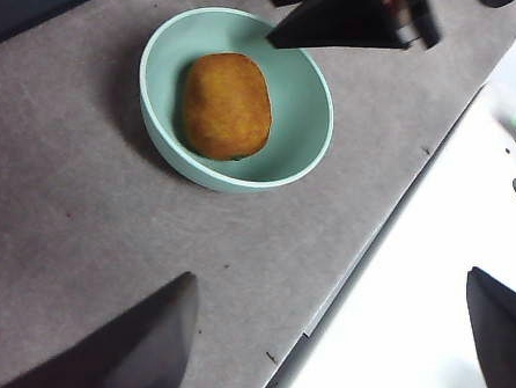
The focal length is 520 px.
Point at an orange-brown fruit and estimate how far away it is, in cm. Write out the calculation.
Pixel: (226, 93)
Opposite edges: (227, 53), (227, 159)
Size in the image = 159 - 53 = 106 px
Actual size ≈ 6.7 cm
Distance from the camera = focal length × actual size / size in the image = 520 × 6.7 / 106 = 32.9 cm
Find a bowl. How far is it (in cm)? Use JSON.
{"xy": [198, 33], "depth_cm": 32.9}
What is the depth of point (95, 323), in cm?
27.5
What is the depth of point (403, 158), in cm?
43.7
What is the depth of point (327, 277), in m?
0.355
